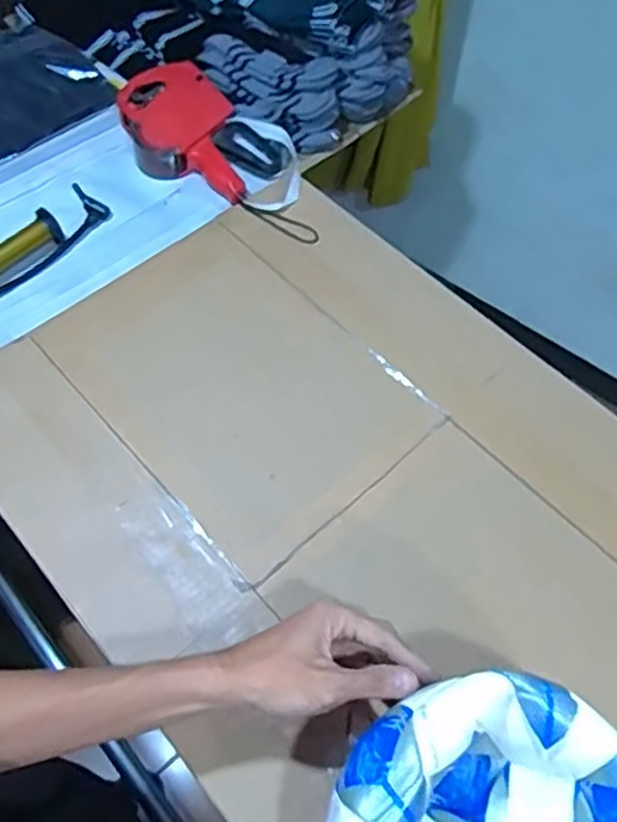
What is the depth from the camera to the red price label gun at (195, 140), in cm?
88.3
